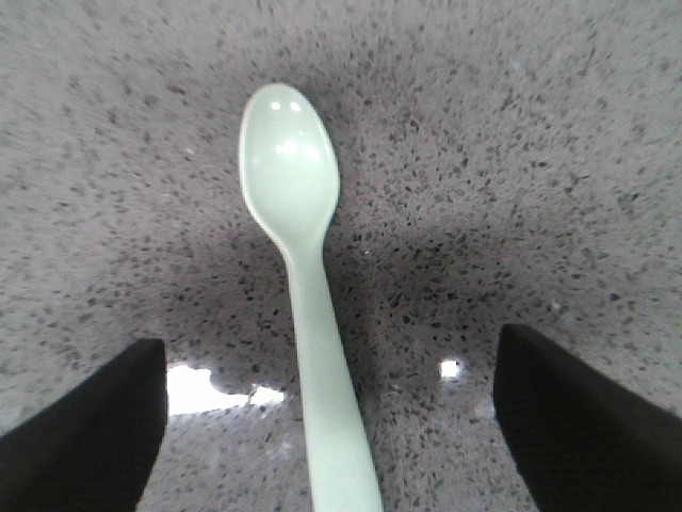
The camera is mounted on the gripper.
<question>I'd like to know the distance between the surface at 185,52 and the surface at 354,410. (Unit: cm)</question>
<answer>approximately 13.4 cm</answer>
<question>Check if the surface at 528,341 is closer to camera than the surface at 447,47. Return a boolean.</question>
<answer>true</answer>
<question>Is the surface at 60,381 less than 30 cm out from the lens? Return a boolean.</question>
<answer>true</answer>
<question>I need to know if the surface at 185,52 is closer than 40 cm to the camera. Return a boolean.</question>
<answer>true</answer>
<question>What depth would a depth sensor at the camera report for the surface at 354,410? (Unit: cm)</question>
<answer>approximately 17.1 cm</answer>
